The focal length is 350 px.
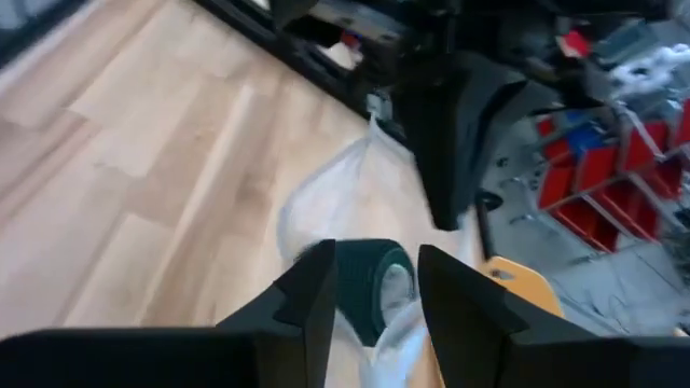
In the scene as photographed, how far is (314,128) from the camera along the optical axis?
1.778ft

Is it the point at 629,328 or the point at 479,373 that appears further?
the point at 629,328

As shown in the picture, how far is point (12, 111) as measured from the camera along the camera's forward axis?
0.30 metres

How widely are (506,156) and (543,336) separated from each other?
390.3 cm

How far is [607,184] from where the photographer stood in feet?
8.86

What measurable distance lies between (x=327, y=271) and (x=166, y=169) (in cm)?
33.6

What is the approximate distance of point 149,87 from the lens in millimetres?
392

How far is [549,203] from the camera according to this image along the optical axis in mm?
2967

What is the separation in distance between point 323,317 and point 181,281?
0.29 metres

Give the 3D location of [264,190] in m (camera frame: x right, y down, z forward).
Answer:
(-0.101, -0.007, 0.428)

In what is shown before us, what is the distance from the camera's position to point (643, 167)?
2.46 m

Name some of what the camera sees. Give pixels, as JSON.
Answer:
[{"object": "green bandage roll", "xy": [367, 281]}]

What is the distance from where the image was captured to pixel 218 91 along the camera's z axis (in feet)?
1.49

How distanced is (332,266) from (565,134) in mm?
3740

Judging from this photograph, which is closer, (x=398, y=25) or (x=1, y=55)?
(x=398, y=25)

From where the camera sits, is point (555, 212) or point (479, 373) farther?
point (555, 212)

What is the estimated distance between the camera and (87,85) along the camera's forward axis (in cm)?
34.8

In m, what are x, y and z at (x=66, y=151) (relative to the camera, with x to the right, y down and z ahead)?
(-0.251, -0.040, 0.309)
